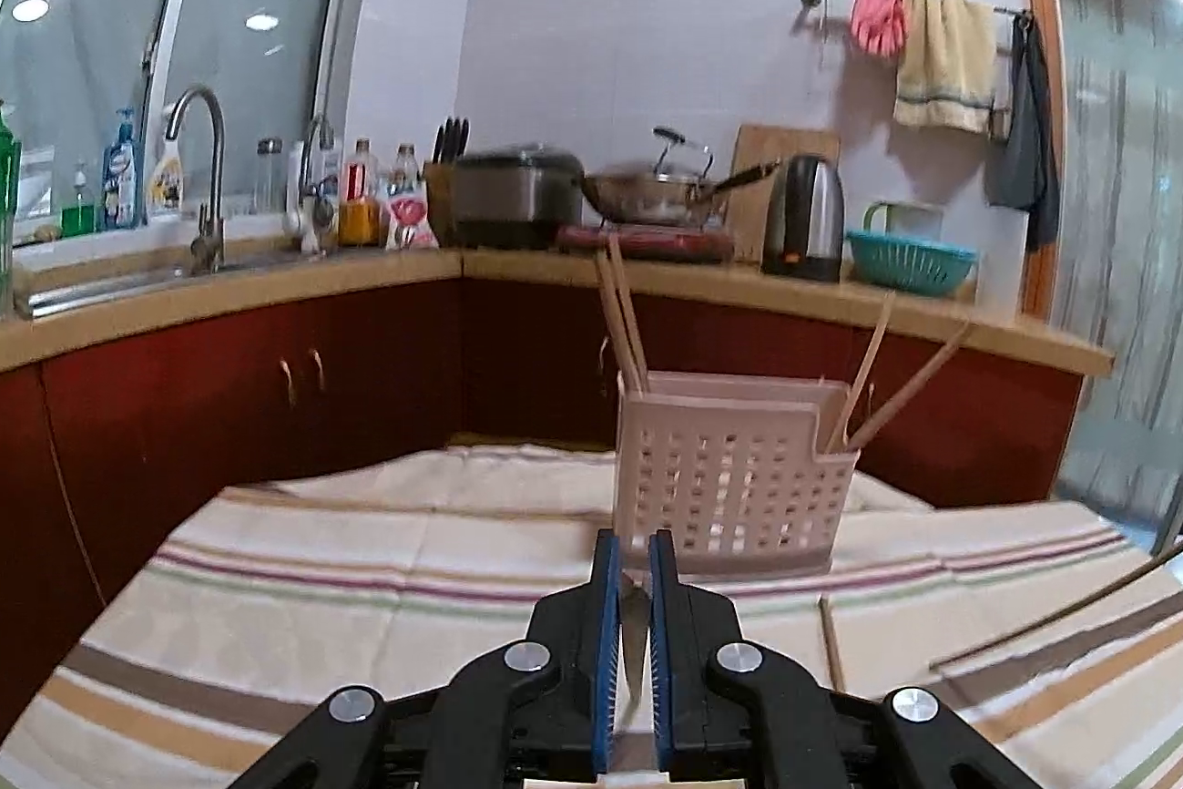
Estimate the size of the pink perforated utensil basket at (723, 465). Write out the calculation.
Physical size ~ 15.3 cm
Edge pixels: (730, 575), (740, 377)
Size in the image = sqrt((740 - 730)**2 + (575 - 377)**2) = 198 px
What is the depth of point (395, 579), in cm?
37.4
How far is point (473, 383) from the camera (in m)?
1.080
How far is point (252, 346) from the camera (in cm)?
62.9
